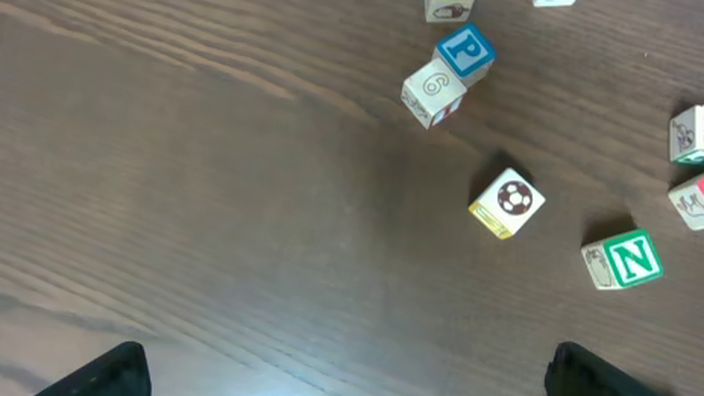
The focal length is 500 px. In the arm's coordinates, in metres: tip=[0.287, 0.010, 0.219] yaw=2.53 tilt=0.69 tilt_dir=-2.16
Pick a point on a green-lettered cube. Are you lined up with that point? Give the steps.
Green-lettered cube: at (621, 258)
Where the gripper would land if lowered vertically: (347, 331)
Offset right in the picture ≈ 0.163 m
Offset up in the picture ≈ 0.045 m
Picture right, in the arm's axes = (cos(yaw), sin(yaw)) = (cos(2.53), sin(2.53)) = (-0.819, 0.574)
Picture up, in the arm's axes = (-sin(yaw), cos(yaw)) = (-0.574, -0.819)
Move = offset right × picture right + offset up × picture up = 0.163 × (-0.819, 0.574) + 0.045 × (-0.574, -0.819) = (-0.159, 0.057) m
Target = tip + move = (0.287, 0.010) + (-0.159, 0.057) = (0.128, 0.067) m
Distance to move = √((-0.159)² + 0.057²) = 0.169 m
Lined up (within 0.02 m)? 0.169 ≥ 0.02, so no
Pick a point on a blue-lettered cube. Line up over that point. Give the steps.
Blue-lettered cube: at (466, 52)
Where the gripper would land if lowered vertically: (347, 331)
Offset right in the picture ≈ 0.077 m
Offset up in the picture ≈ 0.178 m
Picture right, in the arm's axes = (cos(yaw), sin(yaw)) = (cos(2.53), sin(2.53)) = (-0.819, 0.574)
Picture up, in the arm's axes = (-sin(yaw), cos(yaw)) = (-0.574, -0.819)
Move = offset right × picture right + offset up × picture up = 0.077 × (-0.819, 0.574) + 0.178 × (-0.574, -0.819) = (-0.165, -0.102) m
Target = tip + move = (0.287, 0.010) + (-0.165, -0.102) = (0.122, -0.092) m
Distance to move = √((-0.165)² + (-0.102)²) = 0.194 m
Already lined up (within 0.02 m)? 0.194 ≥ 0.02, so no
